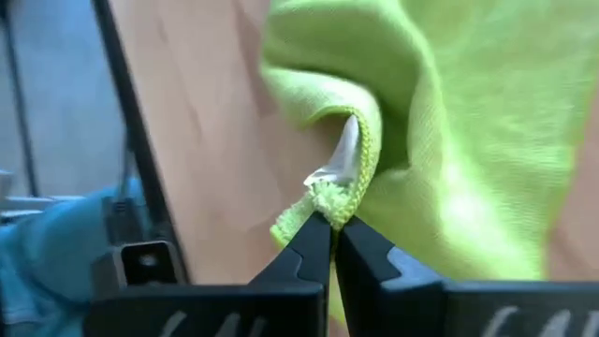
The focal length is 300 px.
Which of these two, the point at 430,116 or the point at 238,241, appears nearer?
the point at 430,116

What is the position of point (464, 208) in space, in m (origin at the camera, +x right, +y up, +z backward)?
(0.080, -0.019, -0.150)

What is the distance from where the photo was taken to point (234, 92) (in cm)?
24.1

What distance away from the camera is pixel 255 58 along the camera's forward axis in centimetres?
23.9

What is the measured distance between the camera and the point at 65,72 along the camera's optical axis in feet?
5.088

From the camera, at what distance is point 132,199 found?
0.237m

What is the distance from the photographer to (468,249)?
14.1cm

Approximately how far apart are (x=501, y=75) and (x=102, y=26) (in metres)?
0.365

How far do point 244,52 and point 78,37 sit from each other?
183.1 centimetres

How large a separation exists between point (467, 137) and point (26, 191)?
1.976 meters

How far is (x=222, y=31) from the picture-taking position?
0.257 metres

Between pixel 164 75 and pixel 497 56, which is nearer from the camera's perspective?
pixel 497 56

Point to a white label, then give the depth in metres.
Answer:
(342, 153), 0.113 metres

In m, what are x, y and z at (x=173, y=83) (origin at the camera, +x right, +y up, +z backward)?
(-0.113, 0.076, -0.266)

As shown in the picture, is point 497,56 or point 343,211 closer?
point 343,211

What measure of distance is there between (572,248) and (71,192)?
1703 millimetres

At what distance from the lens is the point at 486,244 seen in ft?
0.473

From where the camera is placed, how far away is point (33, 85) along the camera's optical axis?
1632 mm
